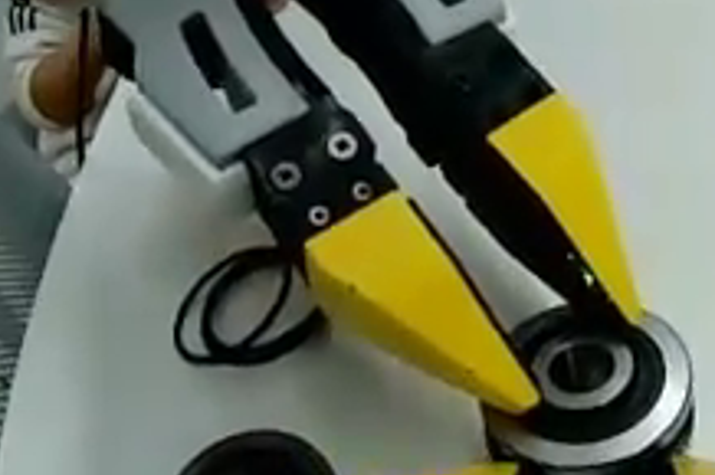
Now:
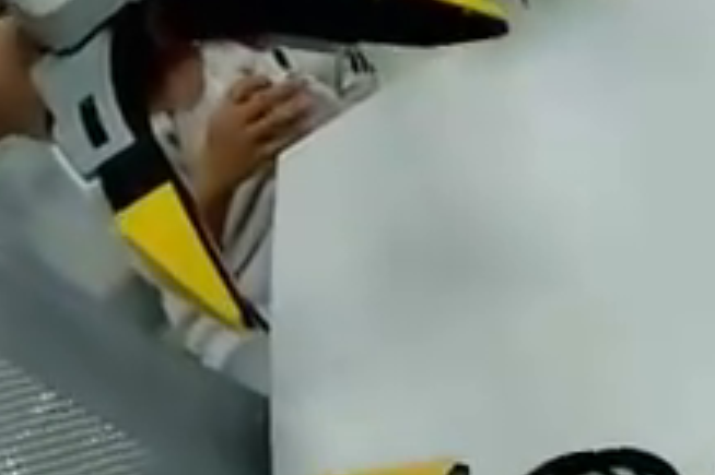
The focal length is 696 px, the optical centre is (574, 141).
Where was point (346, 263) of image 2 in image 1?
hidden
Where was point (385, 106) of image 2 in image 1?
out of view
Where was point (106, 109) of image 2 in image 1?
moved
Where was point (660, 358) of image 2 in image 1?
hidden
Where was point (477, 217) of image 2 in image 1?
hidden
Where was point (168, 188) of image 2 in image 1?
moved
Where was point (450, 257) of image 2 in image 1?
hidden
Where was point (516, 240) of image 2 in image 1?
hidden
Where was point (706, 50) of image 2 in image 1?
out of view
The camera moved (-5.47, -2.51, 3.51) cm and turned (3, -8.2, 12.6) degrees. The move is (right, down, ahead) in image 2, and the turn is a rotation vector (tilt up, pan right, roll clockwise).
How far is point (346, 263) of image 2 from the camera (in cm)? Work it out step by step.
Match in image 1: hidden, so can't triangulate
Depth by eye ≈ 32.5 cm
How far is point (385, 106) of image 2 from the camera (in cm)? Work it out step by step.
Match in image 1: out of view, so can't triangulate
Depth by eye ≈ 49.4 cm
